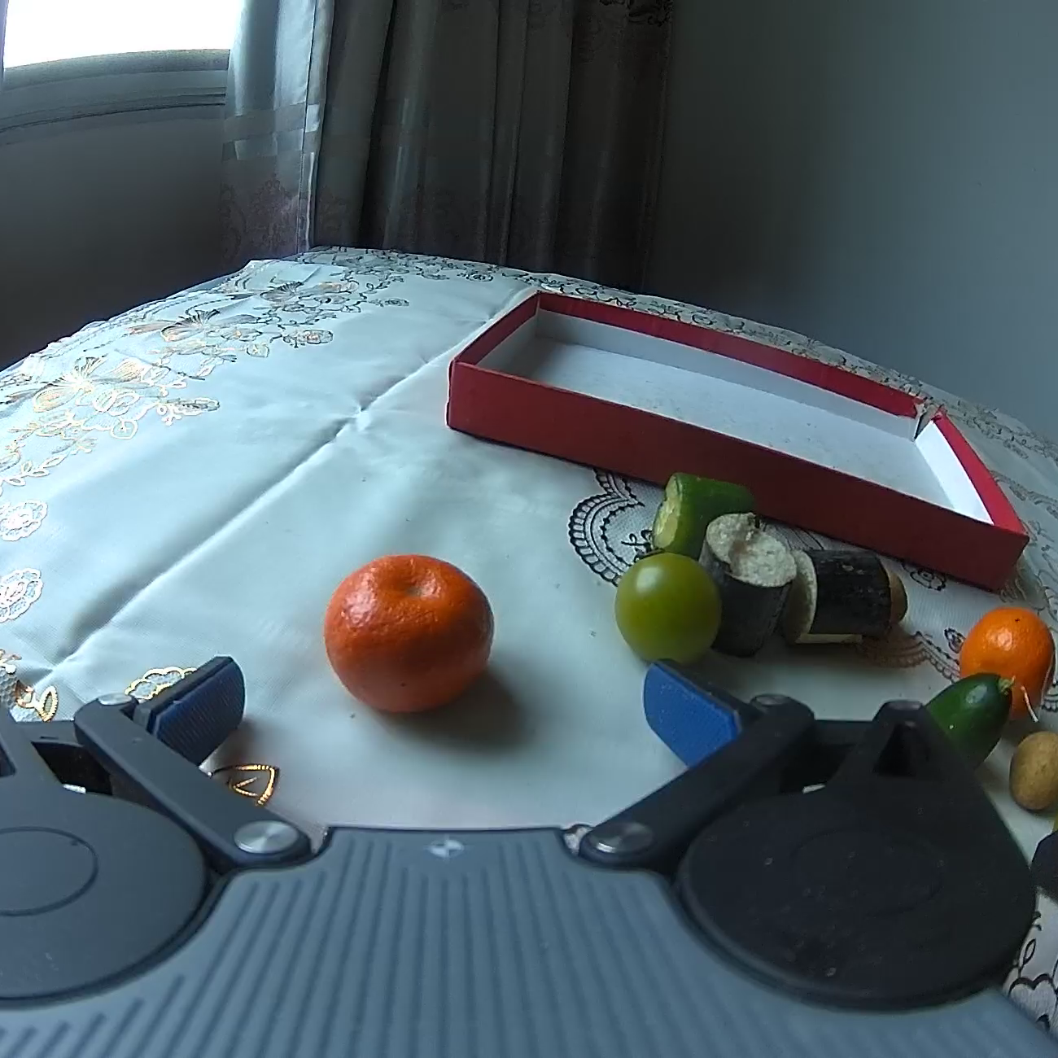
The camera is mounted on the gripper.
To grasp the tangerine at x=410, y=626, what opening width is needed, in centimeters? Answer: 4.4 cm
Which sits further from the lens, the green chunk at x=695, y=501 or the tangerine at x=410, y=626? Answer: the green chunk
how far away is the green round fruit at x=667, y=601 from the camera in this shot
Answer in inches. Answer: 6.6 in
